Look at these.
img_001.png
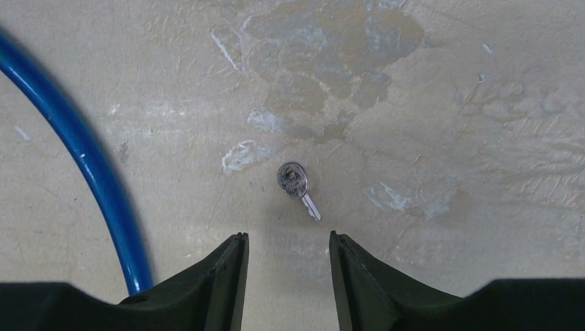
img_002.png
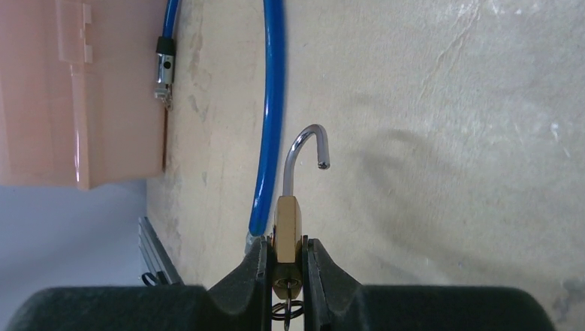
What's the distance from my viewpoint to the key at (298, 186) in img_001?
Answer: Approx. 16.9cm.
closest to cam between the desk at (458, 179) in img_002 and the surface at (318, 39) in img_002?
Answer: The desk at (458, 179) in img_002.
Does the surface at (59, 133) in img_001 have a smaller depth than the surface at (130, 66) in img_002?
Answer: Yes.
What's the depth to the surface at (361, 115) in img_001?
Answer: Approx. 16.0cm.
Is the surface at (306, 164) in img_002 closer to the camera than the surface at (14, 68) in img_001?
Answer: No.
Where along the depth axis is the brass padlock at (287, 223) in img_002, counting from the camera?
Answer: Approx. 12.8cm.
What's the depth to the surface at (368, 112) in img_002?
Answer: Approx. 16.8cm.
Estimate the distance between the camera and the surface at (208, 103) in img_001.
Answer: Approx. 16.2cm.
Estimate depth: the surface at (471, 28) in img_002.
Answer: Approx. 12.4cm.
